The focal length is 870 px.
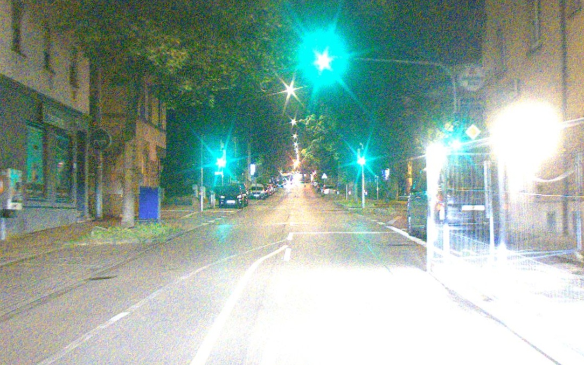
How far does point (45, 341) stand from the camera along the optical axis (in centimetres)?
901

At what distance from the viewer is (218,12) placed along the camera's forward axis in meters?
28.2

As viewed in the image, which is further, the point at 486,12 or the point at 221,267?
the point at 486,12

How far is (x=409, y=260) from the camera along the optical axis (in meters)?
17.4

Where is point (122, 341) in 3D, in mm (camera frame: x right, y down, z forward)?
(-1703, 1524, 8804)

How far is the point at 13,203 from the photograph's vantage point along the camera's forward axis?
2282cm

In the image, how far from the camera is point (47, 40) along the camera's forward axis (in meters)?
28.0

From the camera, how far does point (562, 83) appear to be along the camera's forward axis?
23.0 m

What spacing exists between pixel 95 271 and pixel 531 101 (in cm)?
1488

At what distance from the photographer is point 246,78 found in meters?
28.7

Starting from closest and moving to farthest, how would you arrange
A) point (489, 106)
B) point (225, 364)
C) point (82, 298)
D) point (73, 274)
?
1. point (225, 364)
2. point (82, 298)
3. point (73, 274)
4. point (489, 106)

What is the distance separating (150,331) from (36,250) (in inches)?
482

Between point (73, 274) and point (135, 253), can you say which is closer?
point (73, 274)

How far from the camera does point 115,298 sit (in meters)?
12.5

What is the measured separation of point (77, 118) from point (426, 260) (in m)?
18.0

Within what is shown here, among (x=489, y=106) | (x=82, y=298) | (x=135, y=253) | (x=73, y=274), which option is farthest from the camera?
(x=489, y=106)

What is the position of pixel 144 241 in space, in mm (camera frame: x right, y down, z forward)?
(-4019, 1536, 23815)

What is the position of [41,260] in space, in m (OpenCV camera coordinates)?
(-5.30, 1.56, 18.57)

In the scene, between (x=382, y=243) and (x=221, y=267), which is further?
(x=382, y=243)

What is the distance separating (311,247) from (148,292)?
320 inches

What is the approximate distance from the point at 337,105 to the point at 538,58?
1283 inches

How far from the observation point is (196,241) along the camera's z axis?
2447 centimetres

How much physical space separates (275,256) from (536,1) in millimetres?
12439
